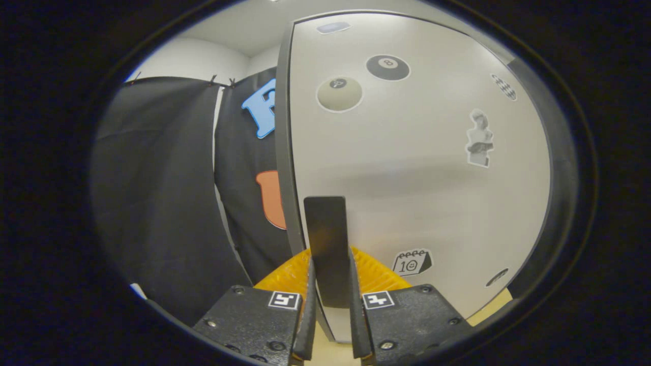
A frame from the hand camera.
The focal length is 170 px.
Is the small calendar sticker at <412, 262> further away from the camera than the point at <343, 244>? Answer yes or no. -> Yes
